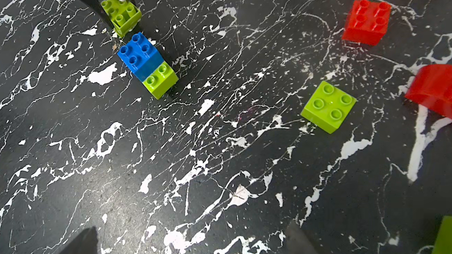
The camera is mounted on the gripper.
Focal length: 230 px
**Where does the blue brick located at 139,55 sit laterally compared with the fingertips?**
Left by 5.4 cm.

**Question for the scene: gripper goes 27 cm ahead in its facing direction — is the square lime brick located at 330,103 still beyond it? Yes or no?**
No.

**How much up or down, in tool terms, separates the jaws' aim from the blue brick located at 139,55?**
Up by 3.1 cm.

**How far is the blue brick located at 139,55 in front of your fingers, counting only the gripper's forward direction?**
16.0 cm.

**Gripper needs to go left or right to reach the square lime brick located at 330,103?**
Right.

